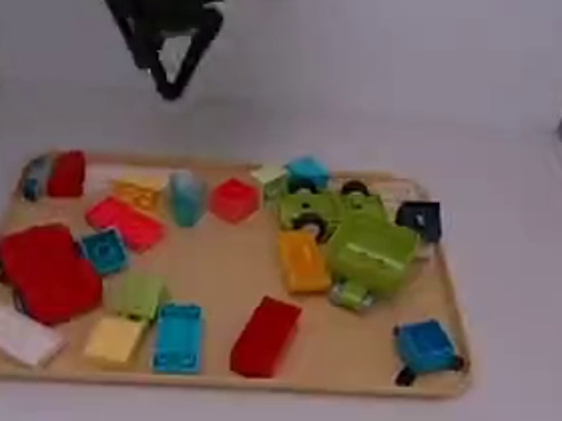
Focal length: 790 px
The point at (177, 53) appears at a camera distance of 651 millimetres.
The distance from the camera to the point at (392, 411) is 563 millimetres.
Looking through the camera, the point at (61, 283) is about 589 millimetres away.
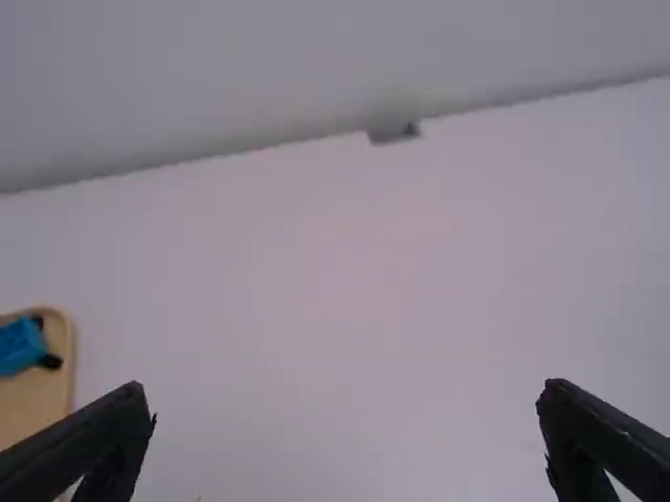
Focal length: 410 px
The point at (277, 363) appears at a camera distance of 334 millimetres.
The distance from the camera to the point at (306, 119) is 504 millimetres.
Looking through the camera, the point at (386, 247) is about 400 millimetres away.
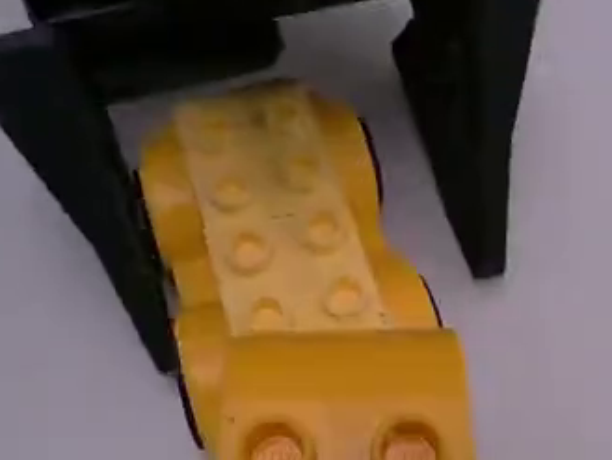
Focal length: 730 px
The point at (436, 367) appears at a camera distance of 96 millimetres.
The distance from the camera to the point at (263, 414) is 94 millimetres.
Looking through the camera, the point at (335, 446) is about 91 millimetres away.
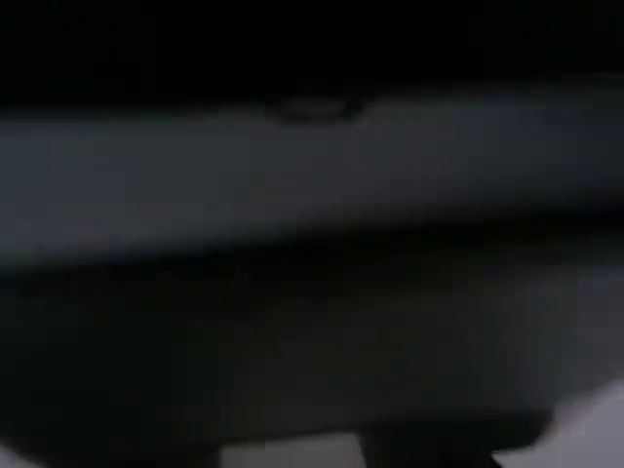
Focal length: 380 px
The point at (606, 433) appears at a camera distance of 136 millimetres.
The distance from the camera to the point at (584, 432) is 136 millimetres.
Looking through the camera, the point at (603, 430) is about 136 millimetres away.
